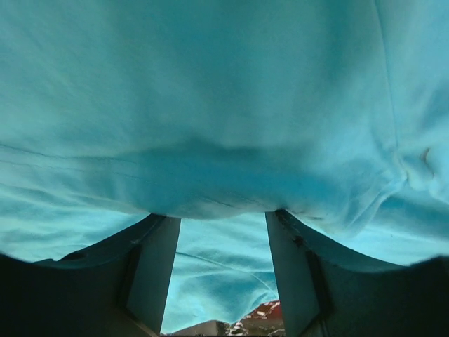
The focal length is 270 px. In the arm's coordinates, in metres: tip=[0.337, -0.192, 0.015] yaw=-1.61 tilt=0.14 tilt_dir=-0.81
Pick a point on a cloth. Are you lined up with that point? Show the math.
Cloth: at (200, 110)
Spot straight below the gripper: (222, 206)
Gap right in the picture ≈ -0.008 m
Gap up in the picture ≈ 0.062 m
Picture right, in the arm's axes = (cos(yaw), sin(yaw)) = (cos(-1.61), sin(-1.61)) = (-0.039, -0.999)
Picture up, in the arm's axes = (-sin(yaw), cos(yaw)) = (0.999, -0.039)
Move = gap right × picture right + gap up × picture up = -0.008 × (-0.039, -0.999) + 0.062 × (0.999, -0.039) = (0.062, 0.006) m
Goal = tip + move = (0.337, -0.192) + (0.062, 0.006) = (0.399, -0.186) m
Length of the move = √(0.062² + 0.006²) = 0.062 m
Lined up (within 0.02 m)? 0.062 ≥ 0.02, so no
